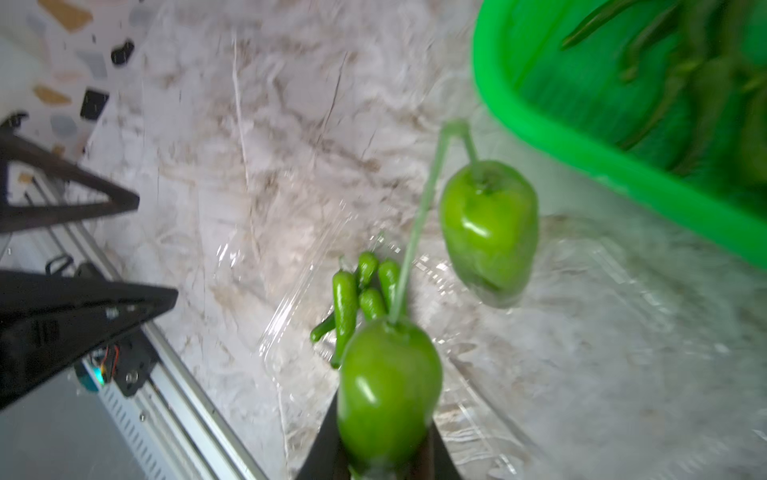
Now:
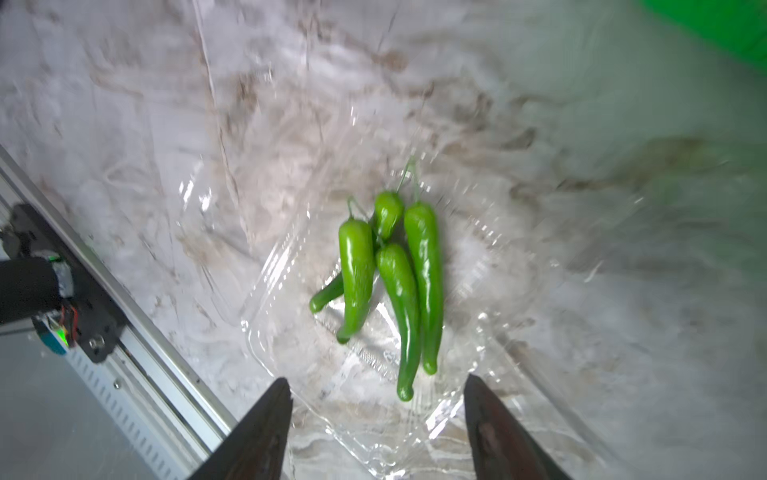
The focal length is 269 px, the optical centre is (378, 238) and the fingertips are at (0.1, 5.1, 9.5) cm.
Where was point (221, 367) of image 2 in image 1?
[235, 396]
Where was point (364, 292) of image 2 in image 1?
[349, 324]
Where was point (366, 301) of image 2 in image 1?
[351, 331]
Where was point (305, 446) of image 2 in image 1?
[301, 467]
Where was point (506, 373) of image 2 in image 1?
[459, 388]
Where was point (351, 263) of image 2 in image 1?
[340, 301]
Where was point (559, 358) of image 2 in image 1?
[495, 374]
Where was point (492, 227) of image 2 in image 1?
[440, 276]
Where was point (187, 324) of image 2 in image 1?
[209, 359]
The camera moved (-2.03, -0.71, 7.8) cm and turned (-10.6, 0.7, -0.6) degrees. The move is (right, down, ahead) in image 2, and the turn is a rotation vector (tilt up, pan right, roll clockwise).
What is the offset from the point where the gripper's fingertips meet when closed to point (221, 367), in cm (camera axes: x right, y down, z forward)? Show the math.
Match in image 1: (235, 396)
Lens distortion: small, but non-square pixels can throw off triangulation
Depth ≈ 26.2 cm
Right of the camera ≈ -15.3 cm
Down from the camera ≈ 11.7 cm
Offset = (right, down, depth) − fingertips = (-15.3, 11.7, 26.2) − (0.1, 5.1, 9.5) = (-15.4, 6.6, 16.7) cm
Would closing now pinch that exact spot? no
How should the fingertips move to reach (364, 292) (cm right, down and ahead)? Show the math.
Match in image 1: (349, 324)
Lens distortion: small, but non-square pixels can throw off triangulation
Depth ≈ 17.2 cm
Right of the camera ≈ -0.9 cm
Down from the camera ≈ 3.2 cm
Offset = (right, down, depth) − fingertips = (-0.9, 3.2, 17.2) − (0.1, 5.1, 9.5) = (-1.0, -1.9, 7.7) cm
Would closing now pinch that exact spot? no
